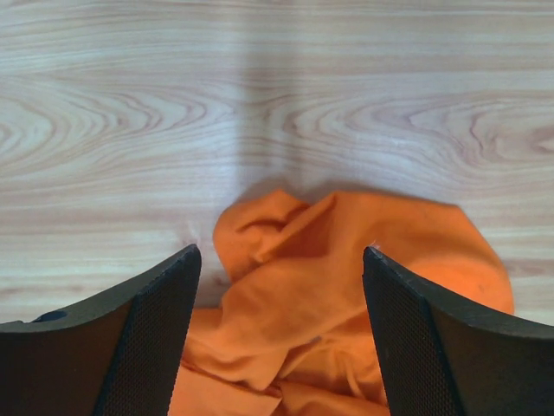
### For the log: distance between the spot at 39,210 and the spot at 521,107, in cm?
Looks like 32.7 cm.

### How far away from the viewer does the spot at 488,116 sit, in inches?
8.1 in.

